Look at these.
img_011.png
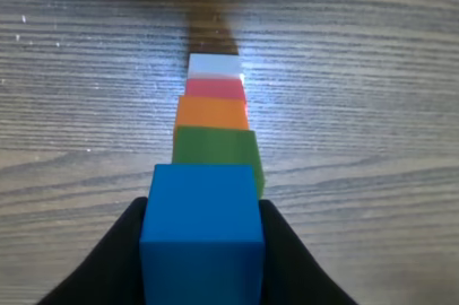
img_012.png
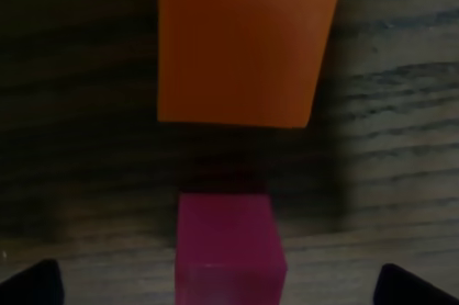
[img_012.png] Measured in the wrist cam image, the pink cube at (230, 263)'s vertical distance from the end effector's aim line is 16 mm up.
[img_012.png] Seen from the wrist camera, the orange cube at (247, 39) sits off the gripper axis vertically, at 66 mm up.
